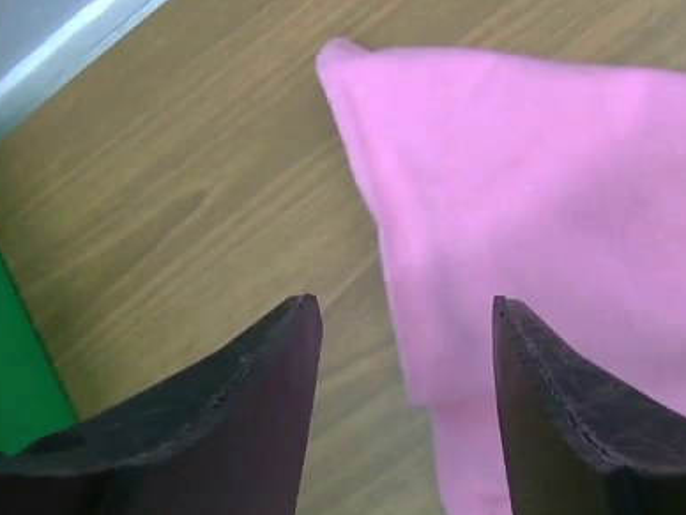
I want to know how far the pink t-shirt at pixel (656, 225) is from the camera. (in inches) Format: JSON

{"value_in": 7.7}

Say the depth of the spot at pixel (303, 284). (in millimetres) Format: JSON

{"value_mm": 240}

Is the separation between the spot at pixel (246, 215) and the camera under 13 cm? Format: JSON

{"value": false}

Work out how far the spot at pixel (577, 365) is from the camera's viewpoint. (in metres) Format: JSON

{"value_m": 0.098}

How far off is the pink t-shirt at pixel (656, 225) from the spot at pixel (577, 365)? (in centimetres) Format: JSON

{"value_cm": 11.6}

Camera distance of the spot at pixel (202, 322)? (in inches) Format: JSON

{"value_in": 10.0}

